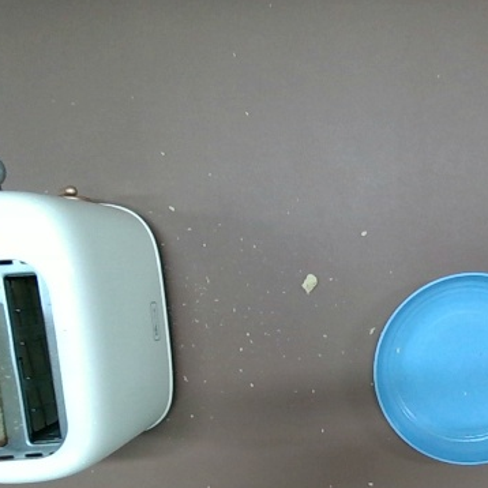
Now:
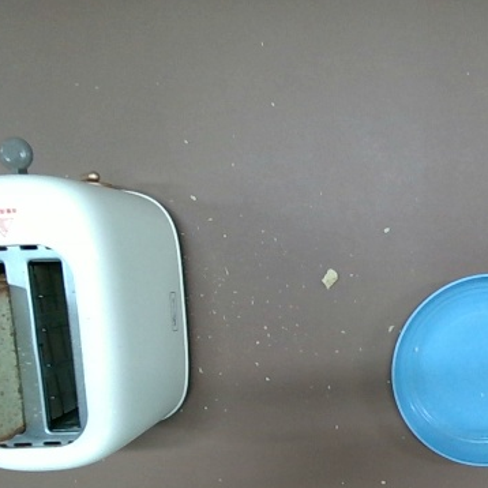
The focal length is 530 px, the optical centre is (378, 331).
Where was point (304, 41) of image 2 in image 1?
[275, 50]
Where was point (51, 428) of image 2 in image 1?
[32, 440]
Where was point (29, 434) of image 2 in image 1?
[11, 446]
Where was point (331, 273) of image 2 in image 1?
[311, 278]
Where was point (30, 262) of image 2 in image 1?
[6, 277]
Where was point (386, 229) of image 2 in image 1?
[363, 232]
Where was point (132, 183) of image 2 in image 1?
[111, 196]
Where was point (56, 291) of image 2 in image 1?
[34, 304]
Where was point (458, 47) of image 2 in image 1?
[428, 50]
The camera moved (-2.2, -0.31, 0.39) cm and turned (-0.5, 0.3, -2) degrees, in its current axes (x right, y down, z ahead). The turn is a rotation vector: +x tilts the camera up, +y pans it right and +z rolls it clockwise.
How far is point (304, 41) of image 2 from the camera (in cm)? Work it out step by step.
Match in image 1: (275, 50)
Lens distortion: small
Corrected for the turn = (275, 50) rotated by (0.5, -0.3, 2) degrees = (282, 40)
Parallax in x = 282 − 304 = -22 px
Pixels from centre = 282 − 378 = -96 px
Depth = (focal length × move right − pixels from centre × move ahead) ÷ parallax = (530 × (-2.2) − (-96) × 0.39) ÷ (-22) = (-1166 − (-37.44)) ÷ (-22) = -1128.56 ÷ (-22) = 51.3 cm
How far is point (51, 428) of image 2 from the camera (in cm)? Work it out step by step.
Match in image 1: (32, 440)
Lens distortion: small
Corrected for the turn = (32, 440) rotated by (0.5, -0.3, 2) degrees = (25, 423)
Parallax in x = 25 − 51 = -26 px
Pixels from centre = 25 − 378 = -353 px
Depth = (focal length × move right − pixels from centre × move ahead) ÷ parallax = (530 × (-2.2) − (-353) × 0.39) ÷ (-26) = (-1166 − (-137.67)) ÷ (-26) = -1028.33 ÷ (-26) = 39.6 cm
